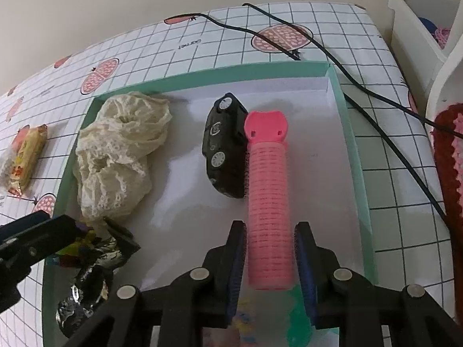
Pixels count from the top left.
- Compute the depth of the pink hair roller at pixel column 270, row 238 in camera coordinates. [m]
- About 0.114 metres.
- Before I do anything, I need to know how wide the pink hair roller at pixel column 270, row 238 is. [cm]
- Something like 2.1 centimetres.
